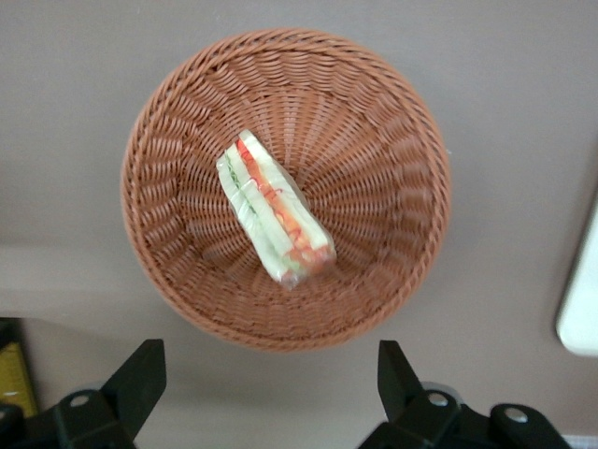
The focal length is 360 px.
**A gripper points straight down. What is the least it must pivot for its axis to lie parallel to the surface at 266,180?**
41 deg

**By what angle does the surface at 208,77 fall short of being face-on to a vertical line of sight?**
61 deg

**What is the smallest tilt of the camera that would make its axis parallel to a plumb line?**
17 deg

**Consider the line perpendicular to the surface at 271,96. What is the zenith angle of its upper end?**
1 deg

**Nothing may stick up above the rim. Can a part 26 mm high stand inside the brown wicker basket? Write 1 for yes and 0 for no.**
1

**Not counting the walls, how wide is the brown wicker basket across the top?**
272 mm

